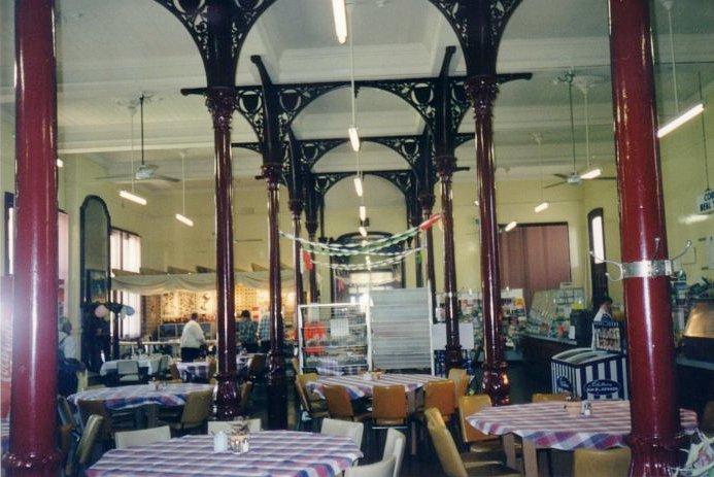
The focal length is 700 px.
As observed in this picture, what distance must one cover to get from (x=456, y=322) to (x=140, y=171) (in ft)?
20.1

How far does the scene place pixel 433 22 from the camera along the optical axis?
982 centimetres

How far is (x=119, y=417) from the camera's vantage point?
10.5 metres

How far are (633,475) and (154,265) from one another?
20934mm

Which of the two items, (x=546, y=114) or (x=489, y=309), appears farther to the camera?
(x=546, y=114)

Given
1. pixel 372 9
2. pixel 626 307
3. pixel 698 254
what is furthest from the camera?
pixel 698 254

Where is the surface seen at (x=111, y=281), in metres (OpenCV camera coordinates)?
(-6.46, 1.14, 18.52)

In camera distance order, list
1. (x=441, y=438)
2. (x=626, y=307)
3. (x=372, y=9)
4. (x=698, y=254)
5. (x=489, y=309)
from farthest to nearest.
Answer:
(x=698, y=254), (x=372, y=9), (x=489, y=309), (x=441, y=438), (x=626, y=307)

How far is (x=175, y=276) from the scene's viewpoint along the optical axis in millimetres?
18781

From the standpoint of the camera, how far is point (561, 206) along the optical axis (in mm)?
21875

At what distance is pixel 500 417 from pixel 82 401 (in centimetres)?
449

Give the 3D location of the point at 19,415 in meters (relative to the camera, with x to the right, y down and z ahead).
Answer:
(-1.58, 0.83, 3.28)

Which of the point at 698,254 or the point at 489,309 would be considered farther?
the point at 698,254

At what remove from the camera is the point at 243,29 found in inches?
304

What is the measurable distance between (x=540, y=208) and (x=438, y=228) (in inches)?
179

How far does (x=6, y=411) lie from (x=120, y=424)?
16.8ft

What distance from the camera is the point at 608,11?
3.37m

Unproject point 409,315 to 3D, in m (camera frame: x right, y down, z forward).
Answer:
(0.84, 1.23, 11.19)

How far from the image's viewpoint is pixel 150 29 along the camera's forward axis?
32.3ft

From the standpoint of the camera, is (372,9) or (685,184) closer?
(372,9)

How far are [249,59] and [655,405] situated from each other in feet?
27.7

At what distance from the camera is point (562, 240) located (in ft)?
72.1

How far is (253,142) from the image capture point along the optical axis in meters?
14.5
